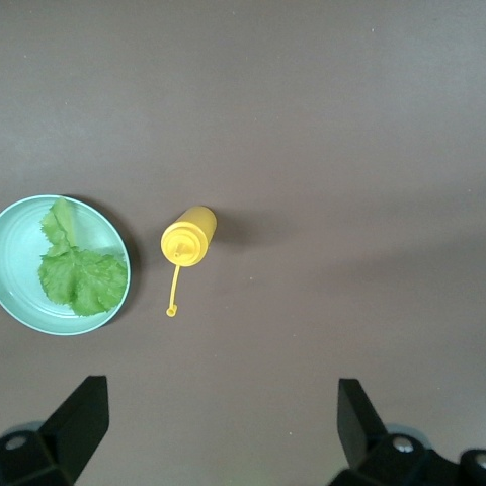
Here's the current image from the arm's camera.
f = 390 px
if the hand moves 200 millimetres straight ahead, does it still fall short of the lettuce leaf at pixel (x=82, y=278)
yep
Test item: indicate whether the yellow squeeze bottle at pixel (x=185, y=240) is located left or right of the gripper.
Easy: left.
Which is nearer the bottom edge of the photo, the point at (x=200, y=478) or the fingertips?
The point at (x=200, y=478) is nearer the bottom of the photo than the fingertips.
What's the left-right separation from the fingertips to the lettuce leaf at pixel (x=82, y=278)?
22.1 centimetres to the left, roughly.
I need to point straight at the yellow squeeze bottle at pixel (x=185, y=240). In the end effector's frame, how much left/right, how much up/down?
The gripper should go 5.4 centimetres to the left and 3.7 centimetres up.
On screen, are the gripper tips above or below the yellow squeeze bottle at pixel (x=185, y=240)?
The gripper tips appear below the yellow squeeze bottle at pixel (x=185, y=240) in the 2D image.
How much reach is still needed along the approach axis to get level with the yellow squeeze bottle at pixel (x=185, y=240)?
The yellow squeeze bottle at pixel (x=185, y=240): 23.6 centimetres.
